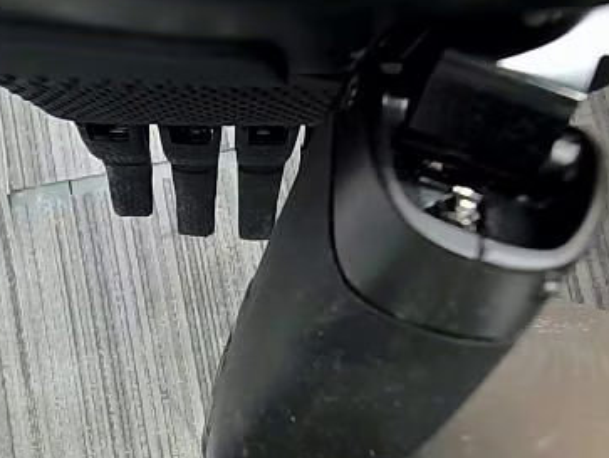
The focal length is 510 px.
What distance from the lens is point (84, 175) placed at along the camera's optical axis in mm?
640

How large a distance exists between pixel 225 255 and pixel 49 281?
0.759ft

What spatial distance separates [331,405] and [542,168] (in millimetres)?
51

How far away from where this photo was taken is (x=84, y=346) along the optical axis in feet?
2.043

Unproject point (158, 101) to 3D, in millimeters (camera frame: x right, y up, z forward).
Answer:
(-23, 20, 78)

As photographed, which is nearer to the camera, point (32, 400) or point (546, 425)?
point (546, 425)

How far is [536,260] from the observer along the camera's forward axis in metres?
0.066

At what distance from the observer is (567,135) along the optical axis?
0.225 ft

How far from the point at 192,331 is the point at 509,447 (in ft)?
1.910

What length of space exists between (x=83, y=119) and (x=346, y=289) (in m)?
0.054

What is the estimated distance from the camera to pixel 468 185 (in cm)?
7.0

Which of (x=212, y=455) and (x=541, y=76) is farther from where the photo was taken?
(x=212, y=455)

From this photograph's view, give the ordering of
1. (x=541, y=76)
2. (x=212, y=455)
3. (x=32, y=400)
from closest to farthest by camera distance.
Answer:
(x=541, y=76)
(x=212, y=455)
(x=32, y=400)

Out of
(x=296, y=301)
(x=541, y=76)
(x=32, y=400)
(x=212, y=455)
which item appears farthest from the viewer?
(x=32, y=400)

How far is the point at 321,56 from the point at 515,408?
0.233 ft

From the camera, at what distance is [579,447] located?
0.091m

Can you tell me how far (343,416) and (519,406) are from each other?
31 millimetres

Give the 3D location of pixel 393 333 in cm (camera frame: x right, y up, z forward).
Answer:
(1.2, -1.5, 7.6)

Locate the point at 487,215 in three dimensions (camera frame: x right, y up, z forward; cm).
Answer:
(2.3, 0.2, 6.9)

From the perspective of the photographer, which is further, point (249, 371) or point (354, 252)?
point (249, 371)

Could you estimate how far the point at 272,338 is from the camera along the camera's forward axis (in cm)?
9.2

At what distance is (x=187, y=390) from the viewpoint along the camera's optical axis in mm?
632

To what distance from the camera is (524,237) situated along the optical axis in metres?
0.068
